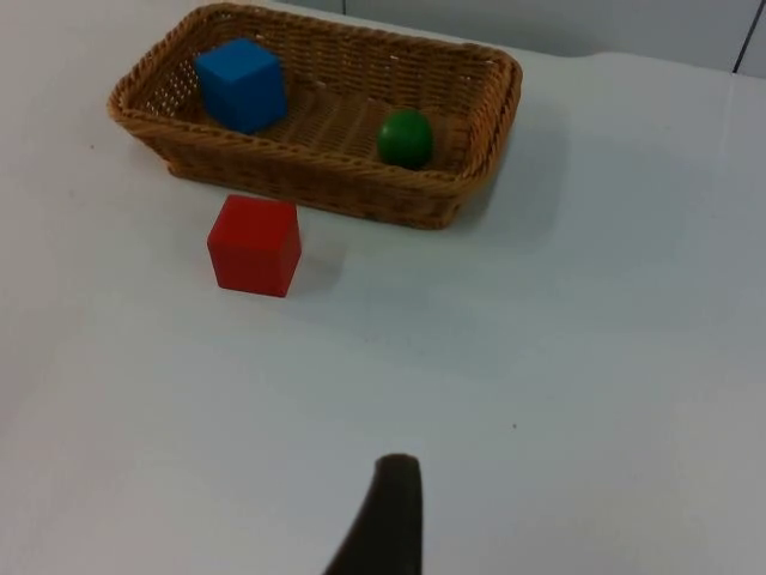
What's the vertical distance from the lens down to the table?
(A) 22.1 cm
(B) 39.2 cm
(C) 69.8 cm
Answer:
(B) 39.2 cm
